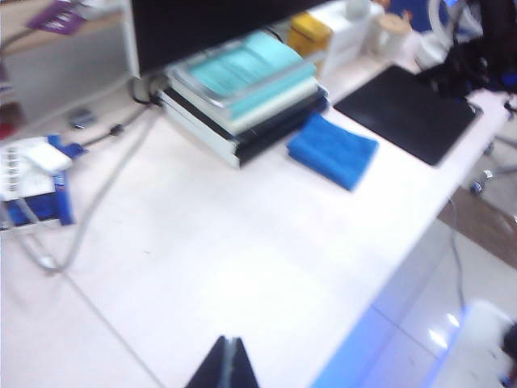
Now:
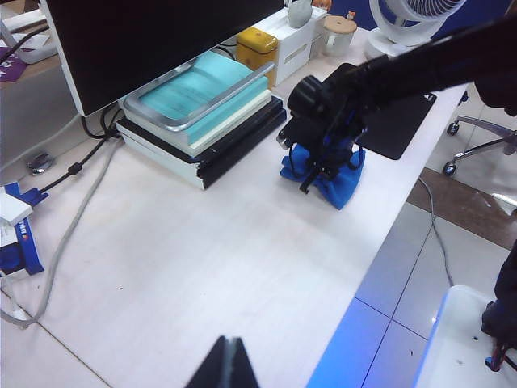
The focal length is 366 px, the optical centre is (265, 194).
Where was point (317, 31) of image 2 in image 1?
[370, 28]
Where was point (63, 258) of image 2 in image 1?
[95, 214]
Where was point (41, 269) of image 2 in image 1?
[73, 222]
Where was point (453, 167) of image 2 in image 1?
[482, 187]
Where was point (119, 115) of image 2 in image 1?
[165, 85]
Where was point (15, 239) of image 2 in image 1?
[52, 189]
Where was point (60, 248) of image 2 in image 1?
[93, 204]
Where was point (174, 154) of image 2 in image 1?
[214, 129]
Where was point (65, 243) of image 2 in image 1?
[99, 201]
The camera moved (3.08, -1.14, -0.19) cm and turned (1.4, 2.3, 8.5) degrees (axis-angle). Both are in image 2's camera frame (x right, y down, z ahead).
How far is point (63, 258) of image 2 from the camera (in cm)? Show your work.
In image 1: (95, 214)
Lens distortion: small
Without the rotation = (95, 214) rotated by (-1.4, -2.3, -8.5) degrees = (82, 250)
Parallax in x = 82 - 63 = 19 px
Pixels from centre = 82 - 265 = -183 px
Depth = (focal length * move right - pixels from centre * move ahead) / parallax = (366 * 3.08 - (-183) * (-0.19)) / 19 = (1127.28 - 34.77) / 19 = 1092.51 / 19 = 57.5 cm
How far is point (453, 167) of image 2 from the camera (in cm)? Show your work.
In image 1: (482, 187)
Lens distortion: small
Without the rotation = (482, 187) rotated by (-1.4, -2.3, -8.5) degrees = (460, 166)
Parallax in x = 460 - 453 = 7 px, too small to triangulate
Estimated depth: about 187.1 cm
